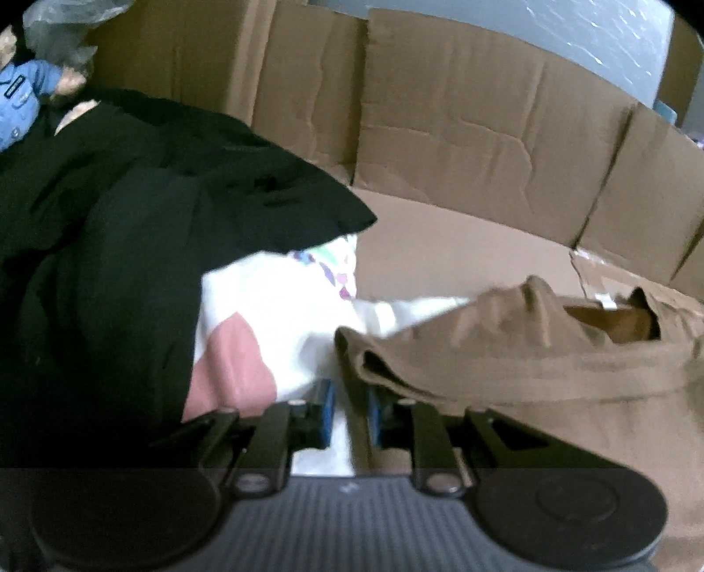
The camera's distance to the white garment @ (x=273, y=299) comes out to 17.5 cm.
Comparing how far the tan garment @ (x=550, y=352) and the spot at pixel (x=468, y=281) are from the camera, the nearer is the tan garment @ (x=550, y=352).
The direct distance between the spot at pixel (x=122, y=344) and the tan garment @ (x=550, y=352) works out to 25.2 cm.
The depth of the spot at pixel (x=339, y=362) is 17.8 cm.
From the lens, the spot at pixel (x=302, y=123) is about 32.5 cm away.
